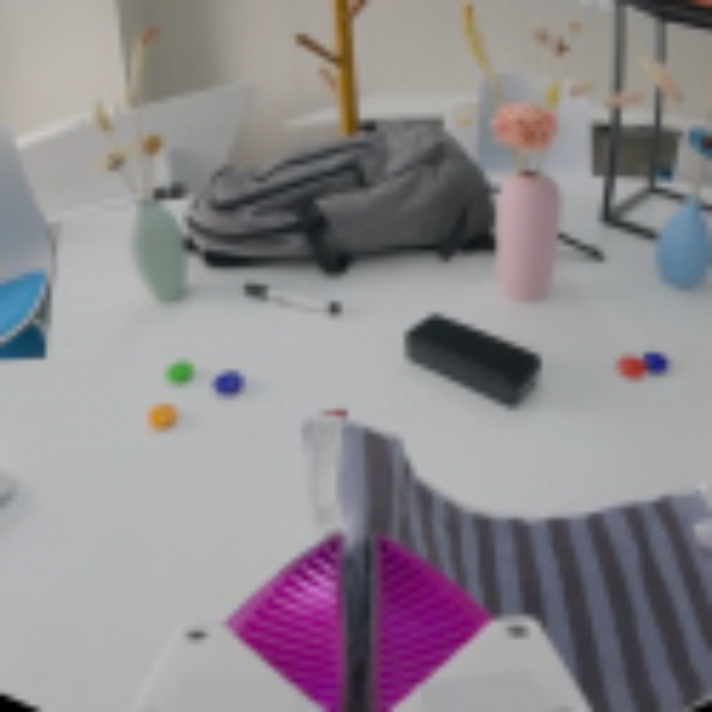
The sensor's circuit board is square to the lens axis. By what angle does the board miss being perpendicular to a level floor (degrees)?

35

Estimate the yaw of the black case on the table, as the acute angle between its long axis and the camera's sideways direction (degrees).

44

